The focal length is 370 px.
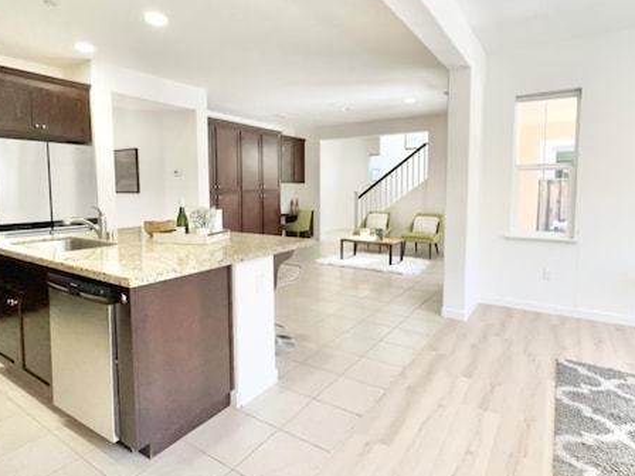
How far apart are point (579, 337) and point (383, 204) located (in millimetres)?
5430

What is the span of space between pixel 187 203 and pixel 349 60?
2.94 meters

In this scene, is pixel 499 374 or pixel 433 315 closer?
pixel 499 374

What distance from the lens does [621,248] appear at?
133 inches

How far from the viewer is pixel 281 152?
7669mm

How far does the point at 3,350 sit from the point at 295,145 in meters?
6.98

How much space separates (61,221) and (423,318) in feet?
12.3

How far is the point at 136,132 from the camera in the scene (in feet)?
17.9

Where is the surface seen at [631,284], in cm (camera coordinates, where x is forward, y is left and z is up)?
(339, -286, -41)

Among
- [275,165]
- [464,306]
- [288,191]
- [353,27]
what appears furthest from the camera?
[288,191]

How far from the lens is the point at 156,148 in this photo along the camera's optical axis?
5391 millimetres

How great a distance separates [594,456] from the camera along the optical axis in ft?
6.01

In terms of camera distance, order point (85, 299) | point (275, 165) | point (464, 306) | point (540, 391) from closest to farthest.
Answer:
1. point (85, 299)
2. point (540, 391)
3. point (464, 306)
4. point (275, 165)

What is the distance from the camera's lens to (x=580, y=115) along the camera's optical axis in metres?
3.41

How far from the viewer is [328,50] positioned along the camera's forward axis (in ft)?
11.8

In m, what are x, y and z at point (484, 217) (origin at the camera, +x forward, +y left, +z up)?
(3.99, -1.80, 0.24)

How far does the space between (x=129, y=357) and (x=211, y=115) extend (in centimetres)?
575

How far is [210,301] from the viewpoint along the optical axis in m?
2.06

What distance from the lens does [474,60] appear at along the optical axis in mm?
3327

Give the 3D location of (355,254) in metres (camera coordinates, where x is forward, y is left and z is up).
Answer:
(6.78, -0.69, -0.27)

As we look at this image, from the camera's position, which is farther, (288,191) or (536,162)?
(288,191)

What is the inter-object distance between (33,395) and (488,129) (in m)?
4.39

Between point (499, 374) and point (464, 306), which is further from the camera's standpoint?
point (464, 306)
